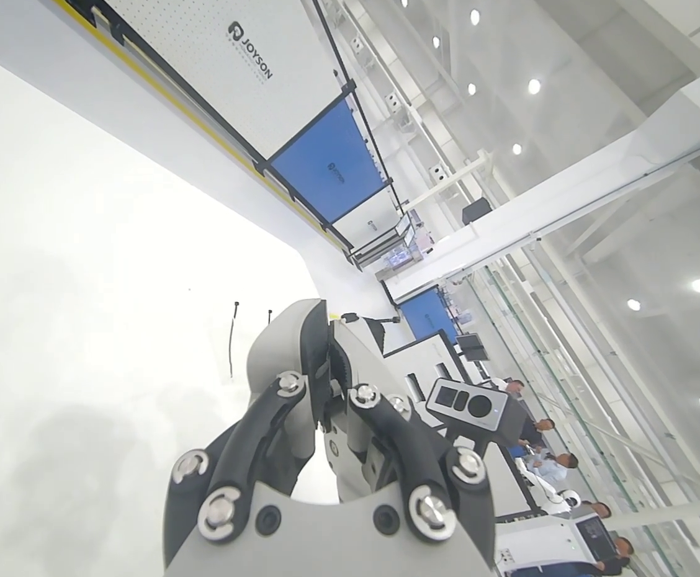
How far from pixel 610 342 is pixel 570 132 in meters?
2.96

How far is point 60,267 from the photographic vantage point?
0.22 metres

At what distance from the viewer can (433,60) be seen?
540.6cm

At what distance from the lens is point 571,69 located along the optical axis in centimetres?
337.5

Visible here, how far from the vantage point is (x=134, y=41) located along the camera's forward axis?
1505 mm

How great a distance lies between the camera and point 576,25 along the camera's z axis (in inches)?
122.35

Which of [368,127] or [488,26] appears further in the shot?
[488,26]

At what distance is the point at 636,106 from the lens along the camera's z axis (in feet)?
9.56

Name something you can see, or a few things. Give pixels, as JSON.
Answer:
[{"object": "loose tie", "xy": [231, 337]}]

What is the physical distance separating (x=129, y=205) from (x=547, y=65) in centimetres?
481.2

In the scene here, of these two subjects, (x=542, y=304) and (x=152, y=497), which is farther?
(x=542, y=304)

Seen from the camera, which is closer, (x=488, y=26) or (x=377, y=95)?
(x=488, y=26)

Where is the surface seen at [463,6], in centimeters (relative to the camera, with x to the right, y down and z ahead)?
(153.7, -386.2, 436.4)

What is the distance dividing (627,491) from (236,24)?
7131 mm

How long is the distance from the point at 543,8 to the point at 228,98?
3.62 meters

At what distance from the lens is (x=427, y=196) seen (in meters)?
5.01

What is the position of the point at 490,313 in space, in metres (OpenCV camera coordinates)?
(2.633, 0.486, 5.434)

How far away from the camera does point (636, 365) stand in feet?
13.57
